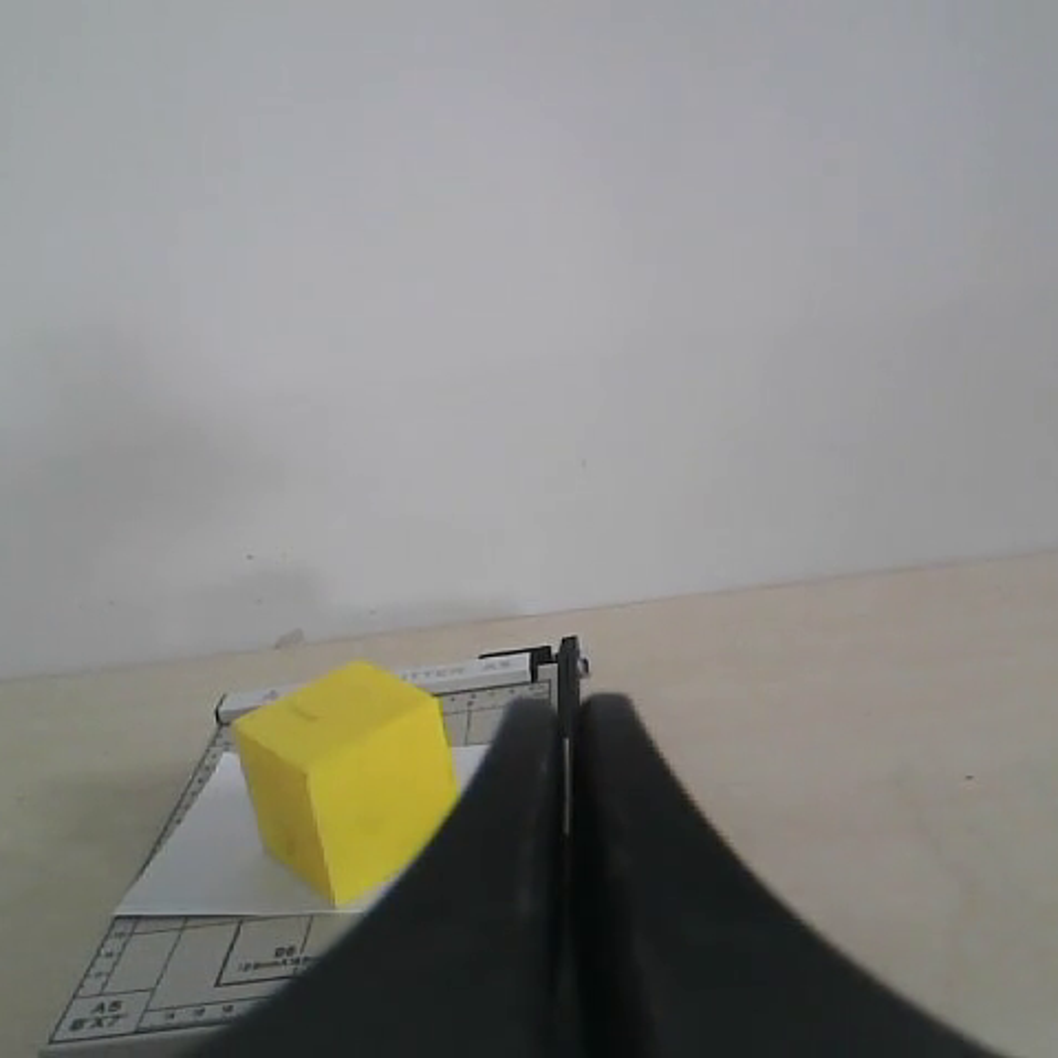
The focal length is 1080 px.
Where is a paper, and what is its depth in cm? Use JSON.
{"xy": [214, 869], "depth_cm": 45.1}
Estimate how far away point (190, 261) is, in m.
0.639
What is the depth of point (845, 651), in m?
0.623
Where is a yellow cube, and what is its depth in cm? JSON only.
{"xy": [347, 761], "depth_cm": 41.0}
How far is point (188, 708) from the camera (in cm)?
67.1
